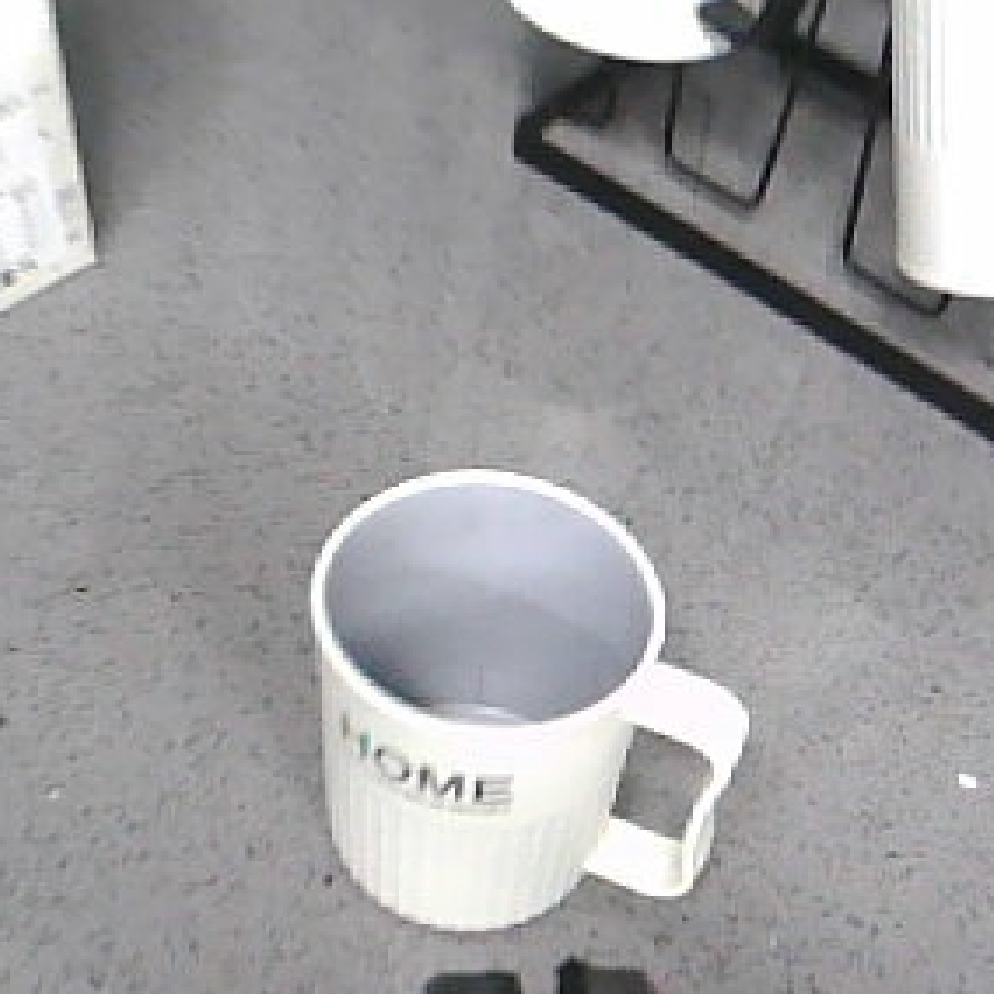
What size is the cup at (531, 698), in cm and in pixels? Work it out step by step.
True size ≈ 11.4 cm
Edges: (511, 473), (550, 905)
Size in pixels = √((550 − 511)² + (905 − 473)²) = 434 px
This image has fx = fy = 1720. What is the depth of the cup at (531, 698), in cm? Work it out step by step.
Depth = focal length × true size ÷ size in pixels = 1720 × 11.4 ÷ 434 = 45.2 cm
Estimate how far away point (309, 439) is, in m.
0.551
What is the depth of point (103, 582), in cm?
51.0
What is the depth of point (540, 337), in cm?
58.8
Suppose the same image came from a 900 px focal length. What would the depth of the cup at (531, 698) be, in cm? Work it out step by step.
Depth = focal length × true size ÷ size in pixels = 900 × 11.4 ÷ 434 = 23.6 cm
